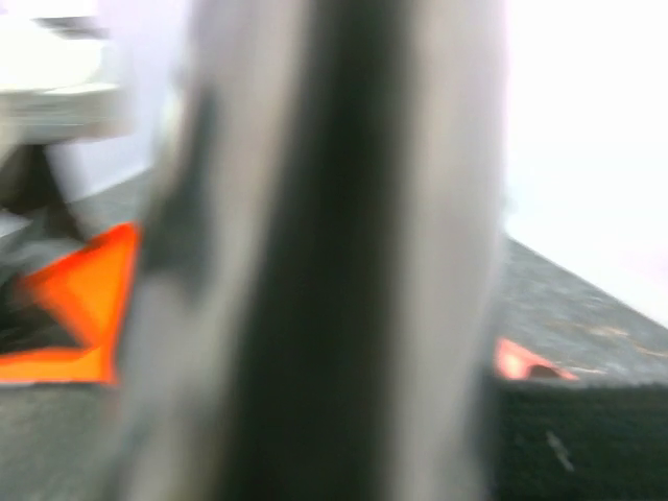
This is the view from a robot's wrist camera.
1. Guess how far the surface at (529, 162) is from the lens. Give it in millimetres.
494 millimetres.
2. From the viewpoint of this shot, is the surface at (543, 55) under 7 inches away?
No.
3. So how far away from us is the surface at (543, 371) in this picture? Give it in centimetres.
39.3 centimetres.
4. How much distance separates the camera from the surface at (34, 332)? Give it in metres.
0.215 metres.
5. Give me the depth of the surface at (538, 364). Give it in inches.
15.7 inches.
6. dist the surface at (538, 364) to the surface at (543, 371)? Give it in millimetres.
8 millimetres.
